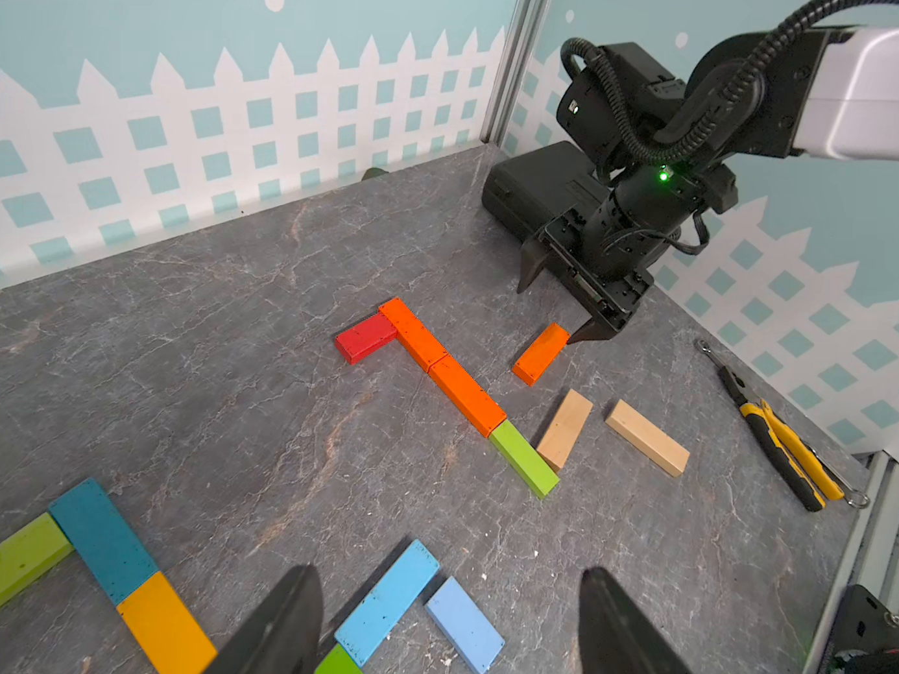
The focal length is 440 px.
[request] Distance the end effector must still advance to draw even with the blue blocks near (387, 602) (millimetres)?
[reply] 147 mm.
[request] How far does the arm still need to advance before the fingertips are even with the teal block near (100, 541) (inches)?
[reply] 6.0 in.
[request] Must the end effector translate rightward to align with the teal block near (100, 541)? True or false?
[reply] False.
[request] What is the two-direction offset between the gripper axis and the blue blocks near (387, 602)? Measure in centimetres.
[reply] Left 4.4 cm and down 22.1 cm.
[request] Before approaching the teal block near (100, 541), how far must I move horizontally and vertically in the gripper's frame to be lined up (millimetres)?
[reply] Left 244 mm and down 166 mm.
